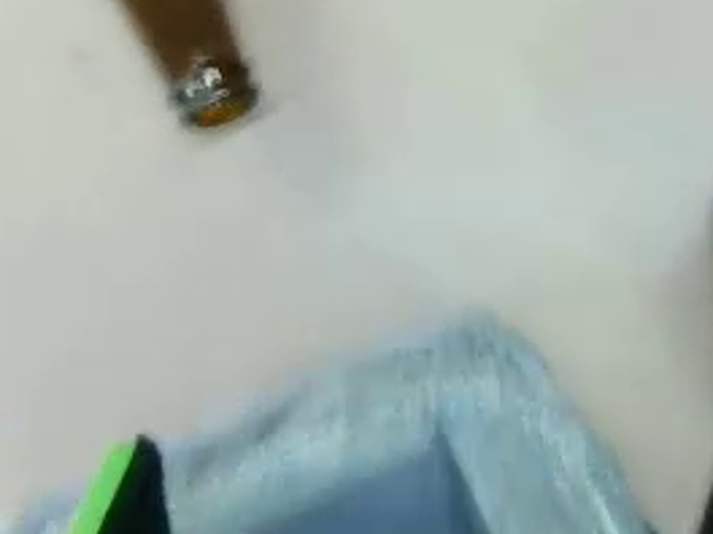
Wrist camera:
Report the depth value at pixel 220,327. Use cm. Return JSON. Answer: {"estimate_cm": 31.5}
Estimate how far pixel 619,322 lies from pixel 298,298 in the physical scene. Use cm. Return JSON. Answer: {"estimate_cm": 10.1}
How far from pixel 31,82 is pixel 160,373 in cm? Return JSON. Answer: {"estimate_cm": 11.1}
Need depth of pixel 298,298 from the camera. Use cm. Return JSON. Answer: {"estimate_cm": 31.1}
